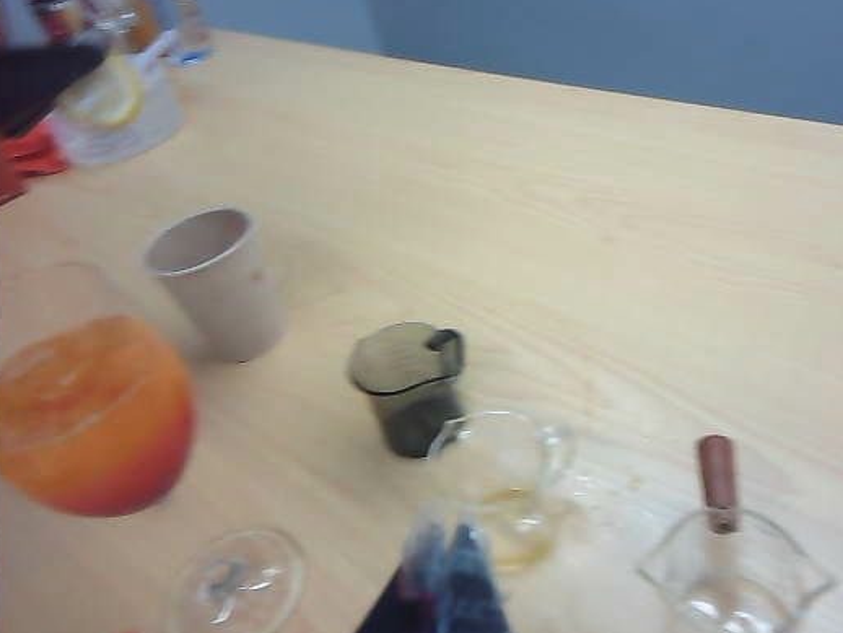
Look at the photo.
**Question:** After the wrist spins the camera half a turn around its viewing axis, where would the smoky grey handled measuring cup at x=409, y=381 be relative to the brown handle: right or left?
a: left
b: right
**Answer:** b: right

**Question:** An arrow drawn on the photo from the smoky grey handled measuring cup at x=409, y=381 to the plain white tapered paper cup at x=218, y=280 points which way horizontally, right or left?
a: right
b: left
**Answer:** b: left

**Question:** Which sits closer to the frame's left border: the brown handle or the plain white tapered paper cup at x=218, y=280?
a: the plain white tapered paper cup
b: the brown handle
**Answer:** a: the plain white tapered paper cup

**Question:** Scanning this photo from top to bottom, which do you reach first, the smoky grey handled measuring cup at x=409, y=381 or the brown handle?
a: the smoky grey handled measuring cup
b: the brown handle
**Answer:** a: the smoky grey handled measuring cup

